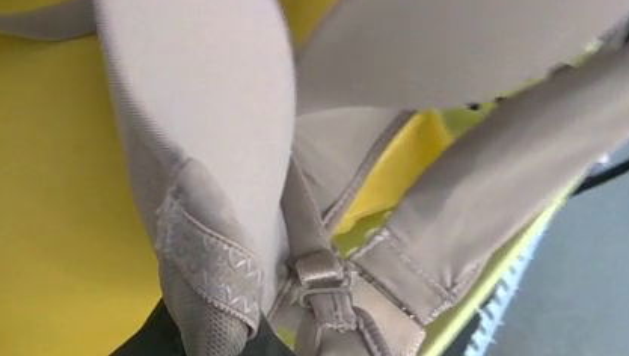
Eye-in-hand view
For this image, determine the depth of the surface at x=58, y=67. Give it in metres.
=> 0.170
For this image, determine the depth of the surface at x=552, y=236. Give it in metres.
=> 0.468
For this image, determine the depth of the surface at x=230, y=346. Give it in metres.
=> 0.096
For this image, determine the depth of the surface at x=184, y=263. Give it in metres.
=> 0.093
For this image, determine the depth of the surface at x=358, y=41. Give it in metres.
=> 0.143
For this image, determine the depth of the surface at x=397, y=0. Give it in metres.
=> 0.140
